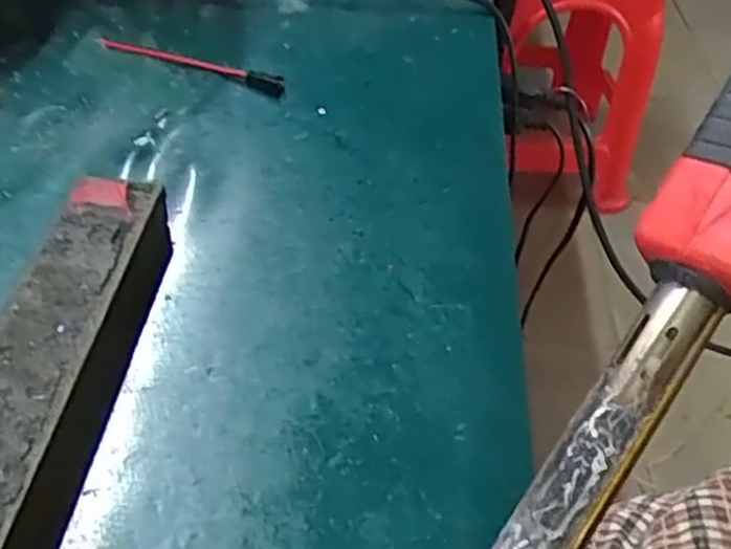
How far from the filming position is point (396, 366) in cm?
24.4

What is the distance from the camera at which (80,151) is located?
31.1 centimetres

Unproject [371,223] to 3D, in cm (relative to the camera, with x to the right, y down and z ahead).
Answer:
(0.2, -2.0, 29.2)

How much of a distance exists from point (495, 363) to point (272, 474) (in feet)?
0.268

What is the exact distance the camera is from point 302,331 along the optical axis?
25.2cm

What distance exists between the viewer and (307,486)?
0.695ft

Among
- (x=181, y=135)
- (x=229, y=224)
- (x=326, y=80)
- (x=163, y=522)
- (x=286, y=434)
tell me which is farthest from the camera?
(x=326, y=80)

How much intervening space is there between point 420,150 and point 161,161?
0.373 feet

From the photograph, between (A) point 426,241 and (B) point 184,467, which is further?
(A) point 426,241

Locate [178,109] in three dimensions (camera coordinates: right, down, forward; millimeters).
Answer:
(-84, -74, 331)

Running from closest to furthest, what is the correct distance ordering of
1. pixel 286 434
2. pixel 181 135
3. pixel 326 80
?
pixel 286 434 < pixel 181 135 < pixel 326 80

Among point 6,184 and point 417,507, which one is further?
point 6,184

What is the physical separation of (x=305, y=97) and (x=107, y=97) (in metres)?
0.091

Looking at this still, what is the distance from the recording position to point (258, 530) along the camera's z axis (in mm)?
201

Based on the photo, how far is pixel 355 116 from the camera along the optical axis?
0.346 metres

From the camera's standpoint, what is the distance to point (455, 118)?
13.98 inches

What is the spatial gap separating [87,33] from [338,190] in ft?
0.578

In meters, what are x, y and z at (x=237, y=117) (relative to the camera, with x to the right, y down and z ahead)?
(-0.059, -0.071, 0.336)

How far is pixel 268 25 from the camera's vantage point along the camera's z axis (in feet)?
1.293

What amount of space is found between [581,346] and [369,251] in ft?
3.522

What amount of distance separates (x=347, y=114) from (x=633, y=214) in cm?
125.7

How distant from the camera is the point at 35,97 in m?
0.334

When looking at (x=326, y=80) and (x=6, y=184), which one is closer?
(x=6, y=184)
